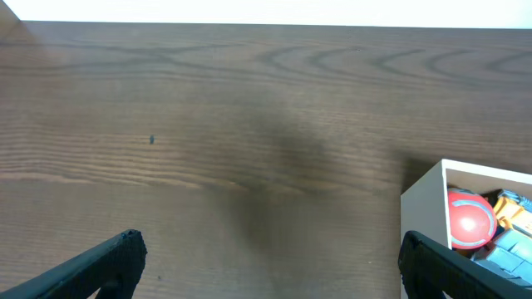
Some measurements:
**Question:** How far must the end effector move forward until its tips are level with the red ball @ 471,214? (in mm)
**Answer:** About 123 mm along the axis.

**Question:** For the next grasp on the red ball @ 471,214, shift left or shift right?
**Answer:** The answer is right.

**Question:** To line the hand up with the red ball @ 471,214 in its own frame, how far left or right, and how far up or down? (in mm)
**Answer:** Move 188 mm to the right and 89 mm down.

